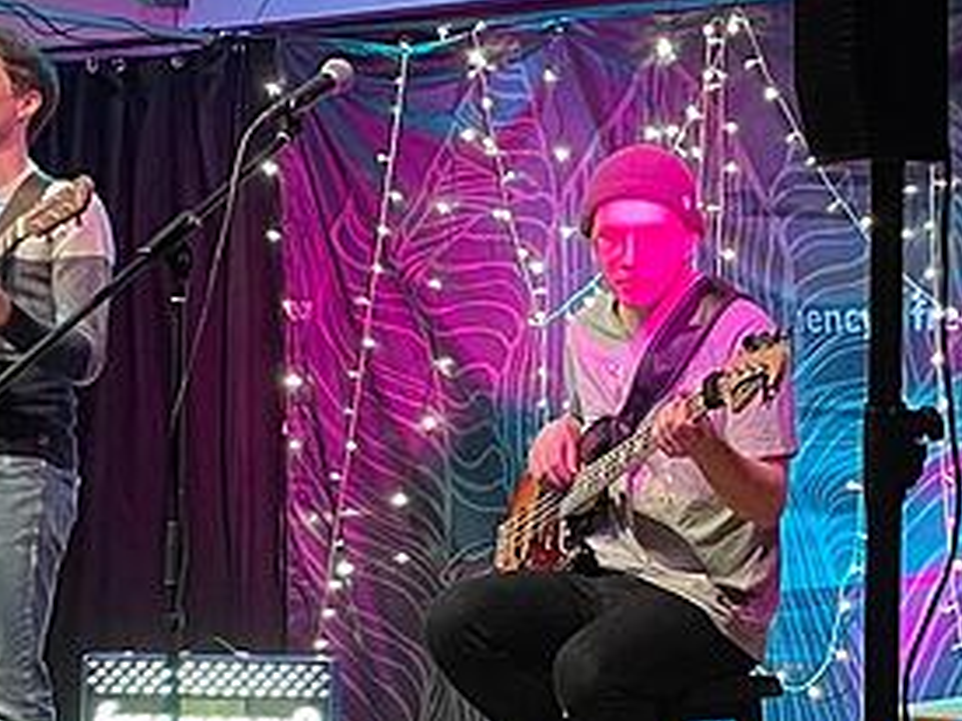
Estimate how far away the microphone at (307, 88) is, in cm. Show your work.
Edges: (262, 113), (353, 67)
Actual size across the view ≈ 12.3 cm
Apparent size = sqrt((353 - 262)^2 + (113 - 67)^2) = 102 px
Focal length ≈ 2690 px
Depth = focal length * actual size / apparent size = 2690 * 12.3 / 102 = 324.4 cm
